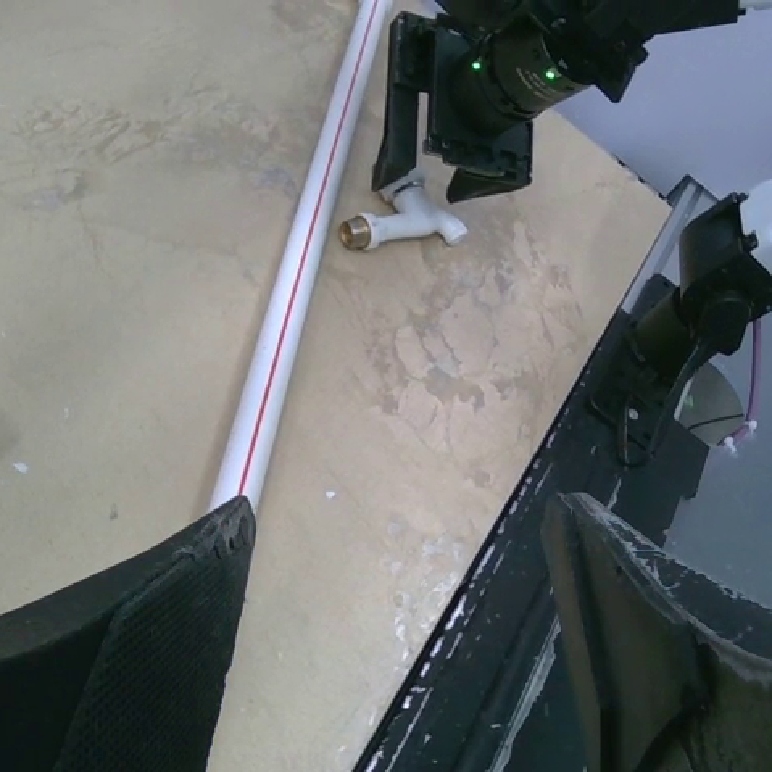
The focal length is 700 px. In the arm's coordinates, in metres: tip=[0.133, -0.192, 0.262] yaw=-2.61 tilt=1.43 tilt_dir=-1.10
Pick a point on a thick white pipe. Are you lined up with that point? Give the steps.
Thick white pipe: pixel (281, 331)
Going straight down, the gripper lands at: (225, 704)
Offset right in the image ≈ -0.008 m, ignoring height (the point only appears right of the landing spot because of the viewpoint)
Offset up in the image ≈ 0.212 m
Image right, in the arm's axes = (cos(yaw), sin(yaw)) = (cos(-2.61), sin(-2.61)) = (-0.862, -0.507)
Image up, in the arm's axes = (-sin(yaw), cos(yaw)) = (0.507, -0.862)
Move = offset right × image right + offset up × image up = -0.008 × (-0.862, -0.507) + 0.212 × (0.507, -0.862) = (0.114, -0.179) m
Target = tip + move = (0.133, -0.192) + (0.114, -0.179) = (0.247, -0.371) m
Distance to move = √(0.114² + (-0.179)²) = 0.212 m
Lined up (within 0.02 m)? 0.212 ≥ 0.02, so no
